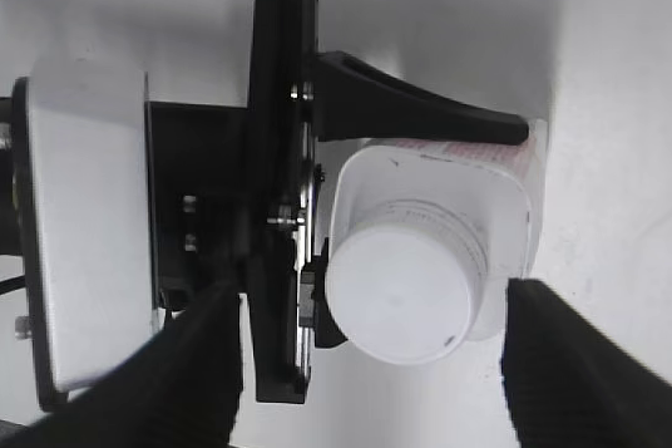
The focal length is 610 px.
the white cap located at (403, 277) lateral position vs fingertips (millimeters; positive means right)	+8
gripper advance needed to reach the white cap located at (403, 277) (millimeters)	30
